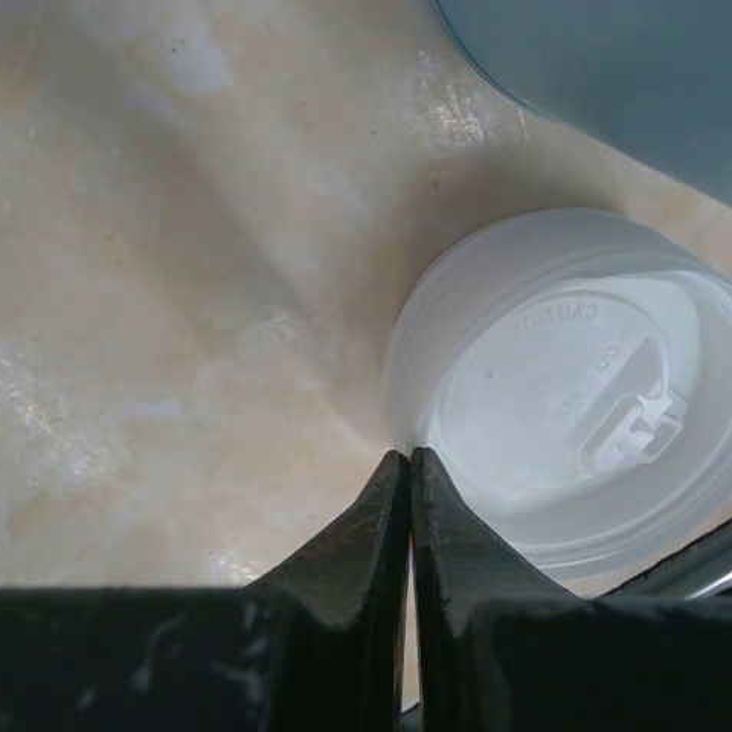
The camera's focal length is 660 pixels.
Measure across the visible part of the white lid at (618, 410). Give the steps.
Actual size ≈ 9.8 cm
Endpoints: (447, 254), (720, 503)
Size in the image = √((720 − 447)² + (503 − 254)²) = 369 px
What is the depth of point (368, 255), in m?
0.168
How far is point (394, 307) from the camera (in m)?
0.178
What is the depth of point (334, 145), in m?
0.152
